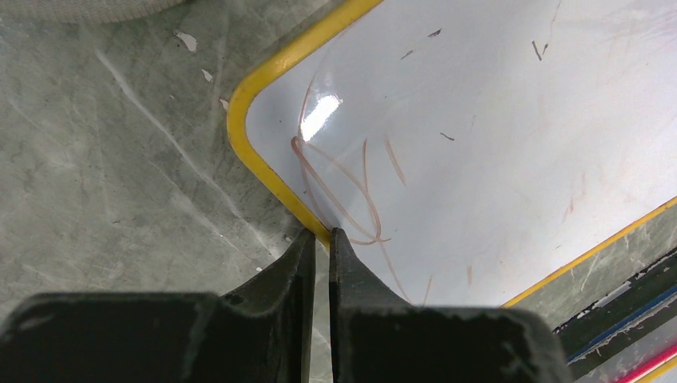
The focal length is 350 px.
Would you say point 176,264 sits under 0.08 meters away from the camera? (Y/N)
N

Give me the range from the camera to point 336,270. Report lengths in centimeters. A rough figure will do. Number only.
10

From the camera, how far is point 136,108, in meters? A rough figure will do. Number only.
0.11

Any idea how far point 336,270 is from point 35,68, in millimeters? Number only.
99

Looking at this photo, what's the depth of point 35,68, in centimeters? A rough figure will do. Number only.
9

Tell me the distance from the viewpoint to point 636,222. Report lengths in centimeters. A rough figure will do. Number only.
22

